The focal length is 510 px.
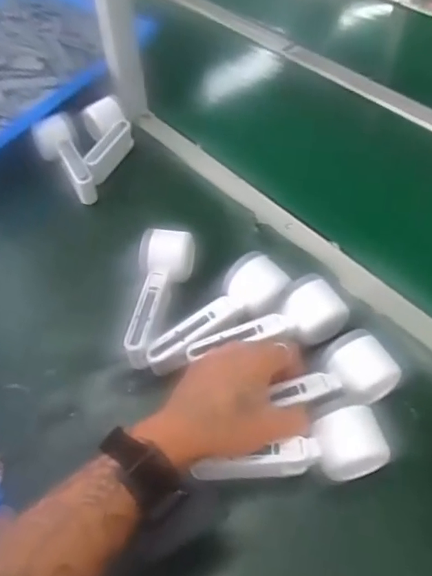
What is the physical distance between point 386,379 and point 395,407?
42 millimetres

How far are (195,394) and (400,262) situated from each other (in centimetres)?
71.7

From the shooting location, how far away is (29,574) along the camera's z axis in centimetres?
31.7

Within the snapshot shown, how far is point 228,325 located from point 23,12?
67.4 cm

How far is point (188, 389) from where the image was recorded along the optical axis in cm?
41.8

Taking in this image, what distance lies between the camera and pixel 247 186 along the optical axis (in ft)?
2.293

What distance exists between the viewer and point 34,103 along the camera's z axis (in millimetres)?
711

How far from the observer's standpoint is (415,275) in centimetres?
98.4

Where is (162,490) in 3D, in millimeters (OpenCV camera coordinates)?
(-39, 147, 374)

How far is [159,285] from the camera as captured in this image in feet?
1.763

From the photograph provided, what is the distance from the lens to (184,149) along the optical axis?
73.3 centimetres

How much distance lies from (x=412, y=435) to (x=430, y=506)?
0.198 feet

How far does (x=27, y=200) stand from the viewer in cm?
71.1

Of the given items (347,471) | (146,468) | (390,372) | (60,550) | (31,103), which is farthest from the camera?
(31,103)

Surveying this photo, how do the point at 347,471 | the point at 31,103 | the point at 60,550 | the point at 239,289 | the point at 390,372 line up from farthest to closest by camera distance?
the point at 31,103 → the point at 239,289 → the point at 390,372 → the point at 347,471 → the point at 60,550

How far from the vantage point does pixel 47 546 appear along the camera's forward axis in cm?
32.9

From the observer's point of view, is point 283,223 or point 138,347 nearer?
point 138,347

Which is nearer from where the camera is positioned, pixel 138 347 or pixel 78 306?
pixel 138 347

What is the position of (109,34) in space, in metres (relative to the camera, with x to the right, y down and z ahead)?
(-0.153, -0.362, 0.734)

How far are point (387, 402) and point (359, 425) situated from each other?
0.247 feet

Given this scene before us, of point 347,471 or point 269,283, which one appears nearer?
point 347,471

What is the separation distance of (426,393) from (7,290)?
1.787 ft

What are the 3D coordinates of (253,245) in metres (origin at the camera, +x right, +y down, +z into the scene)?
(0.046, -0.052, 0.638)
